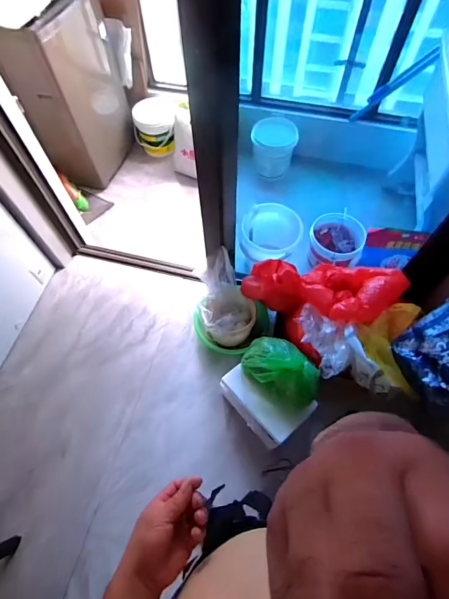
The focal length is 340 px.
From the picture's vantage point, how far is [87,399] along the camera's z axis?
1.506m

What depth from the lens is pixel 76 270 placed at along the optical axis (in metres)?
1.760

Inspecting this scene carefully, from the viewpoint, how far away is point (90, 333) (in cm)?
164.3

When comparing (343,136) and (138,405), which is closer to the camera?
(138,405)

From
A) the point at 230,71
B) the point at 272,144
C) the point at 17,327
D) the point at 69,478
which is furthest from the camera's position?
the point at 272,144

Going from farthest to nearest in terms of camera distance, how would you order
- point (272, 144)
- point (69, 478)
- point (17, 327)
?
point (272, 144), point (17, 327), point (69, 478)

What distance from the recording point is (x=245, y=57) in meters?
1.945

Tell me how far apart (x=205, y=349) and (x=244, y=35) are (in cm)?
174.0

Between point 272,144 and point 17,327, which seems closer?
point 17,327

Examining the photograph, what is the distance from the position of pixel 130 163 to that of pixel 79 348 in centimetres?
124.4

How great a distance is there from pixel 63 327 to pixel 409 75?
2065 millimetres

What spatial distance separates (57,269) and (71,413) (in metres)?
0.732

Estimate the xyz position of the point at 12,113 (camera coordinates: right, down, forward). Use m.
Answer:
(-0.781, -0.685, 1.244)

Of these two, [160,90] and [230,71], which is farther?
[160,90]

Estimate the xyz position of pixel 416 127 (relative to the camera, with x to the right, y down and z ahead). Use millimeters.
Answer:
(934, -839, 1644)

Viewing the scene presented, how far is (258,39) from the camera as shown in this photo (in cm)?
172.7

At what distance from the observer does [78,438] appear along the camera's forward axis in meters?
1.425

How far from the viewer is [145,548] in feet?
1.341

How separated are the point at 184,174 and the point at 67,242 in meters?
0.797

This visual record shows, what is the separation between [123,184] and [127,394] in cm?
128.8

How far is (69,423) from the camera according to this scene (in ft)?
4.791

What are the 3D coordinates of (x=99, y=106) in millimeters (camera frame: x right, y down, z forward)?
(-680, -1052, 1838)

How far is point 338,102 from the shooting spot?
1.915m
